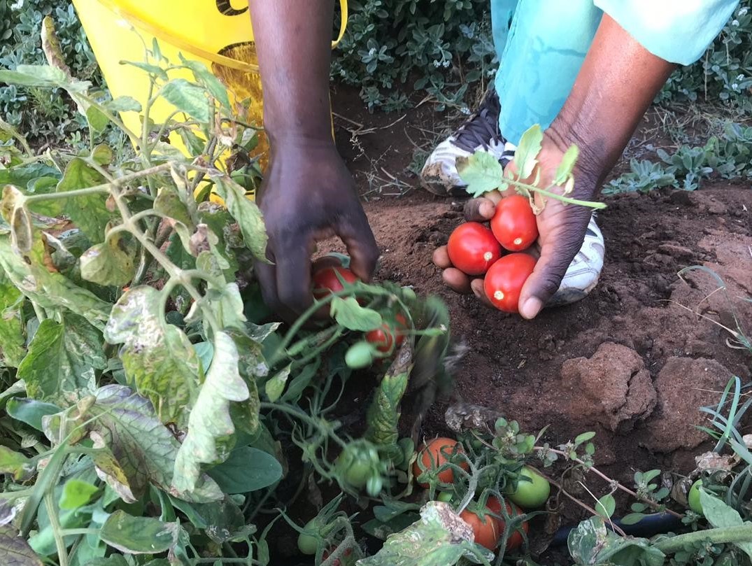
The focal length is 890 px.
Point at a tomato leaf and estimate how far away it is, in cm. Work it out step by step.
Location: (124, 442)
Edges: (71, 407), (217, 499)
Apparent span = √((217 - 71)² + (499 - 407)²) = 173 px
Actual span ≈ 10.3 cm
Distance from the camera = focal length · actual span / apparent span = 890 · 10.3 / 173 = 53.0 cm
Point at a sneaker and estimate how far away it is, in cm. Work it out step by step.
Location: (465, 147)
Edges: (428, 190), (500, 105)
Apparent span = √((500 - 428)² + (190 - 105)²) = 111 px
Actual span ≈ 13.6 cm
Distance from the camera = focal length · actual span / apparent span = 890 · 13.6 / 111 = 109.0 cm
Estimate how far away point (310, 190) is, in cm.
66.4
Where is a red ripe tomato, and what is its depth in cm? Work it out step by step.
Location: (508, 280)
Edges: (494, 306), (522, 253)
Apparent span = √((522 - 494)² + (306 - 253)²) = 60 px
Actual span ≈ 5.3 cm
Distance from the camera = focal length · actual span / apparent span = 890 · 5.3 / 60 = 78.6 cm
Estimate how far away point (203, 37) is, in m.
0.861
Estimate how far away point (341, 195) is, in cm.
67.7
